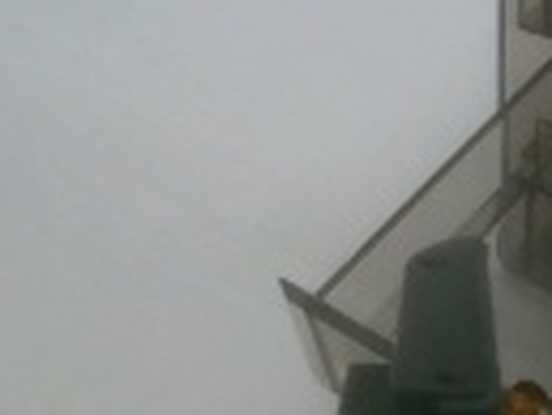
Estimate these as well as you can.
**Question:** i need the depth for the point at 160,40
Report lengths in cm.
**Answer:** Maybe 32.2 cm.

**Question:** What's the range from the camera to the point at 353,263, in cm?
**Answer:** The depth is 15.3 cm.

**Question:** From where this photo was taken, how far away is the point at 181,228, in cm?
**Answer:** Around 25.7 cm.

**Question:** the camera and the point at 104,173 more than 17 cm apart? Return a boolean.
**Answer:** True

